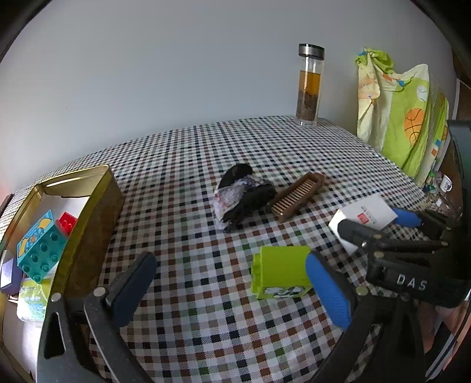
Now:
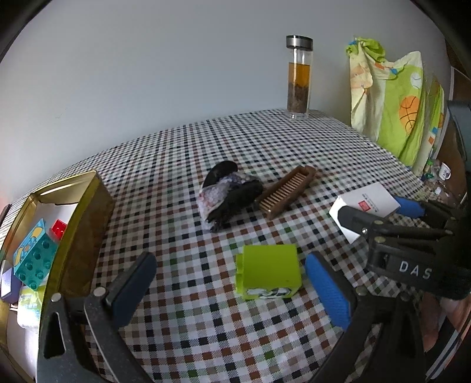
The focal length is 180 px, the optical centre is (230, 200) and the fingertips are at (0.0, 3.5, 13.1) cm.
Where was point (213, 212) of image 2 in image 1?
[228, 212]
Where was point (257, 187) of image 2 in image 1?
[270, 191]
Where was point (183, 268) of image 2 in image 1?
[196, 266]
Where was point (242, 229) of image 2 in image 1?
[254, 230]
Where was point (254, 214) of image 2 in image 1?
[265, 217]
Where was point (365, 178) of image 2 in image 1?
[370, 187]
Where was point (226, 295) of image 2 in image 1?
[239, 294]
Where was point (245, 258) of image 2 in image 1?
[262, 257]
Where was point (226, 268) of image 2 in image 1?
[239, 267]
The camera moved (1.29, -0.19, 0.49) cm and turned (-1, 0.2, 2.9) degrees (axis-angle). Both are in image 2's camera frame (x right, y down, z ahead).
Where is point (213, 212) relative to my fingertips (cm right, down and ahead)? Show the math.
Match in image 1: (228, 212)
Lens distortion: small
With the camera's turn undone = (228, 212) rotated by (1, -0.2, -2.9) degrees = (228, 209)
Parallax in x = 228 - 213 = 15 px
Pixels from centre = 228 - 230 = -2 px
Depth = (focal length * move right - pixels from centre * move ahead) / parallax = (180 * 1.29 - (-2) * 0.49) / 15 = (232.2 - (-0.98)) / 15 = 233.18 / 15 = 15.5 cm
Right of the camera = (x - centre x) * depth / focal length = (213 - 230) * 15.5 / 180 = -1.5 cm
Down from the camera = (y - centre y) * depth / focal length = (212 - 200) * 15.5 / 180 = 1.0 cm
From the fingertips = (right, down, depth) - fingertips = (-1.5, 1.0, 15.5) - (0.0, 3.5, 13.1) = (-1.5, -2.5, 2.4) cm
Is that point where the fingertips would close? no
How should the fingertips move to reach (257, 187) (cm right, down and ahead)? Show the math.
Match in image 1: (270, 191)
Lens distortion: small
With the camera's turn undone = (270, 191) rotated by (1, -0.2, -2.9) degrees = (269, 186)
Parallax in x = 269 - 257 = 12 px
Pixels from centre = 269 - 230 = 39 px
Depth = (focal length * move right - pixels from centre * move ahead) / parallax = (180 * 1.29 - 39 * 0.49) / 12 = (232.2 - 19.11) / 12 = 213.09 / 12 = 17.8 cm
Right of the camera = (x - centre x) * depth / focal length = (257 - 230) * 17.8 / 180 = 2.7 cm
Down from the camera = (y - centre y) * depth / focal length = (187 - 200) * 17.8 / 180 = -1.3 cm
From the fingertips = (right, down, depth) - fingertips = (2.7, -1.3, 17.8) - (0.0, 3.5, 13.1) = (2.7, -4.8, 4.7) cm
Is that point where the fingertips would close? no
